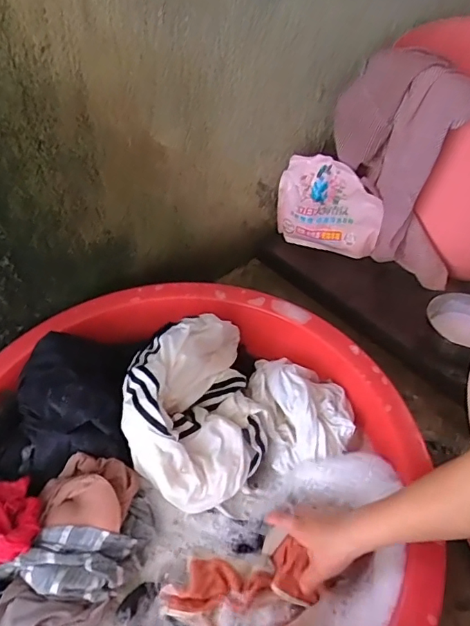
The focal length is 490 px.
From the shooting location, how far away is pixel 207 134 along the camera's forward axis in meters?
0.84

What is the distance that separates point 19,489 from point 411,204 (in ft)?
2.65

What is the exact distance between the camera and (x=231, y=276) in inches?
43.54

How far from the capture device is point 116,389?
72.6cm

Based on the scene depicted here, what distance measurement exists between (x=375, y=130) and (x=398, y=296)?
336 millimetres

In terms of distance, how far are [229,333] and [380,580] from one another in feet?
1.33

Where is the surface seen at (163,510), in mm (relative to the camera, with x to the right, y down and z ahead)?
(-101, 280, 689)

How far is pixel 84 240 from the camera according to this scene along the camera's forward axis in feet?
2.60

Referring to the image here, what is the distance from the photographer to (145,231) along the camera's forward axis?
882 mm

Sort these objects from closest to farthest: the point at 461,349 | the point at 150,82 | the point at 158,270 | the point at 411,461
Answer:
the point at 411,461 → the point at 150,82 → the point at 461,349 → the point at 158,270

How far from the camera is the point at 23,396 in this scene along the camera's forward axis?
69.4 centimetres

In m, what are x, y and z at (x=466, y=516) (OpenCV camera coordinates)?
(0.217, 0.191, 0.456)

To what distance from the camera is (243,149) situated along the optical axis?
3.096 feet

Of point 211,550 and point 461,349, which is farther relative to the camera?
point 461,349

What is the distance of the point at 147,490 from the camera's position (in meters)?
0.70

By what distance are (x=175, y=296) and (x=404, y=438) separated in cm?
42.7

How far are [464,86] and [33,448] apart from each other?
2.841 ft

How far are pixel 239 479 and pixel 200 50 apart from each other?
63.8cm

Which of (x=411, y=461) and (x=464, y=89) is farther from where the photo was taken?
(x=464, y=89)

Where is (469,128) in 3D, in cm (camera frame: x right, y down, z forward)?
(36.6, -28.7, 75.9)

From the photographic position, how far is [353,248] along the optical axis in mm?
1061

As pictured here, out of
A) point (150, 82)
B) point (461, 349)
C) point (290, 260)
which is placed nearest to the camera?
point (150, 82)

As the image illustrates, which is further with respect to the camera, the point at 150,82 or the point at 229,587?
the point at 150,82
